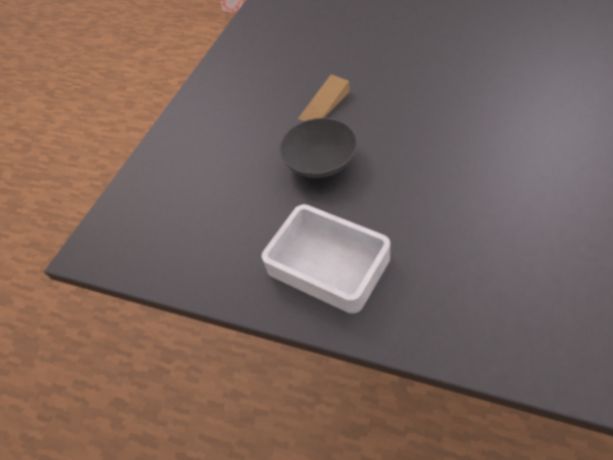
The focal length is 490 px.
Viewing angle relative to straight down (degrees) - 37°
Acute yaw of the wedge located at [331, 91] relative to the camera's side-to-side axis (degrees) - 53°
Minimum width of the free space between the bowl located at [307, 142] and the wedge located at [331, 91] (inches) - 1.5 inches
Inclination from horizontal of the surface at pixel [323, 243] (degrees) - 0°
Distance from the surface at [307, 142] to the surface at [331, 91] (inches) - 5.7 inches
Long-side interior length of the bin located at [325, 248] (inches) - 6.2 inches
